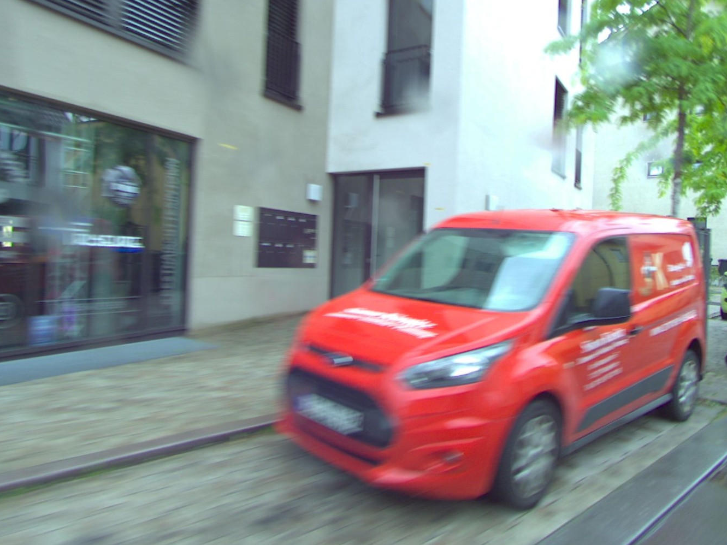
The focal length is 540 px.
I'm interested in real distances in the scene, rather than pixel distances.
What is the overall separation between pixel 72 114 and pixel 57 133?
32 centimetres

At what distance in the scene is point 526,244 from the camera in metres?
4.01

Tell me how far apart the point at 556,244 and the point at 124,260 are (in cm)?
1055

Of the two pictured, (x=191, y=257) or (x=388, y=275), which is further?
(x=191, y=257)

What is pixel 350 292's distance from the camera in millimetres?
4205

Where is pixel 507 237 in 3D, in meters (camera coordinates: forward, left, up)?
(4.18, -1.09, 0.26)

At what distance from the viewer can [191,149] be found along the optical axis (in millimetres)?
7279

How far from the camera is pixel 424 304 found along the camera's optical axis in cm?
360

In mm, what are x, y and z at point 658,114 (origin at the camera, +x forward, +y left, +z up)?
(7600, -4041, 2083)

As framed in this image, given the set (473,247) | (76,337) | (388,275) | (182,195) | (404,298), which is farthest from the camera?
(182,195)

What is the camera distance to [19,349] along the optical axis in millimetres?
5466

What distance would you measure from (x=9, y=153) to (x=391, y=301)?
14.0 feet

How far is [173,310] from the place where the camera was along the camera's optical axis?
7565 millimetres

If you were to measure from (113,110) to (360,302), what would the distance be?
4167 mm

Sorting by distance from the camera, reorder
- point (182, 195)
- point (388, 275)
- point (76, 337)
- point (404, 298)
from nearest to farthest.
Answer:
1. point (404, 298)
2. point (388, 275)
3. point (76, 337)
4. point (182, 195)

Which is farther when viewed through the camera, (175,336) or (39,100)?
(175,336)

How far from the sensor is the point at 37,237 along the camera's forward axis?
5.54 m

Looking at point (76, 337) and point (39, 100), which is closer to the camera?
point (39, 100)

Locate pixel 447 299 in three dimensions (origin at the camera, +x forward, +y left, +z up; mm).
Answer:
(3651, -553, -171)

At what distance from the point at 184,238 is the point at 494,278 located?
13.8ft

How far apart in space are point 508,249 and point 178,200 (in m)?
5.14

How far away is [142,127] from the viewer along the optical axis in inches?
258

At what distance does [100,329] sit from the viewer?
21.8 feet
